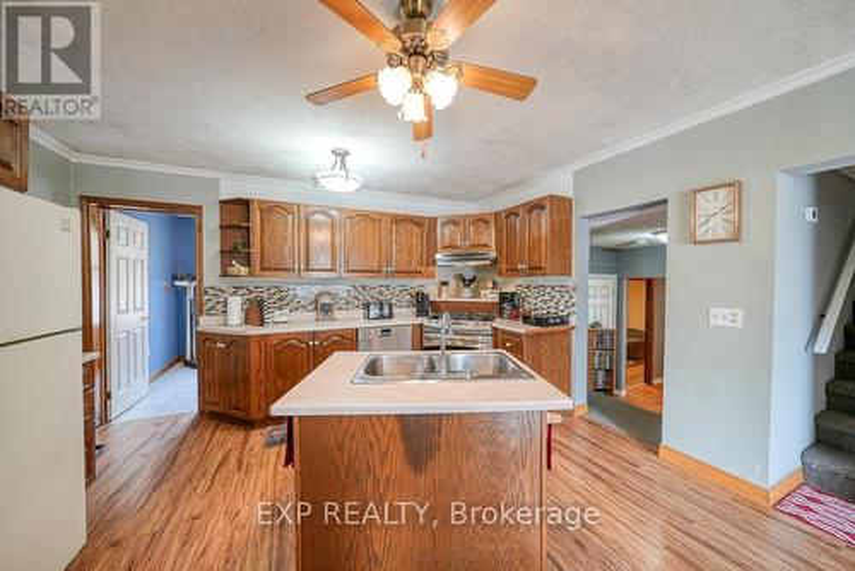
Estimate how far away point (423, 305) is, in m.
4.316
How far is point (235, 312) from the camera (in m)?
3.311
